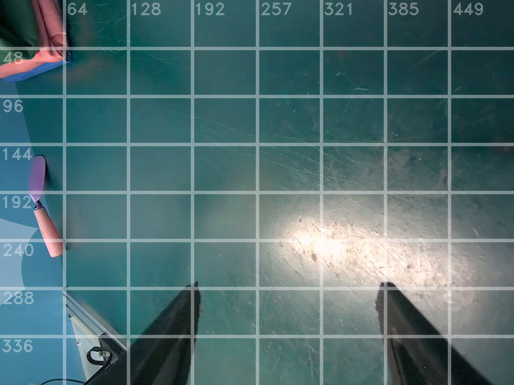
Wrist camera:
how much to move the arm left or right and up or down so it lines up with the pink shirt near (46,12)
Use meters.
Left 0.288 meters; up 0.106 meters

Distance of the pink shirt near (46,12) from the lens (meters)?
0.302 meters

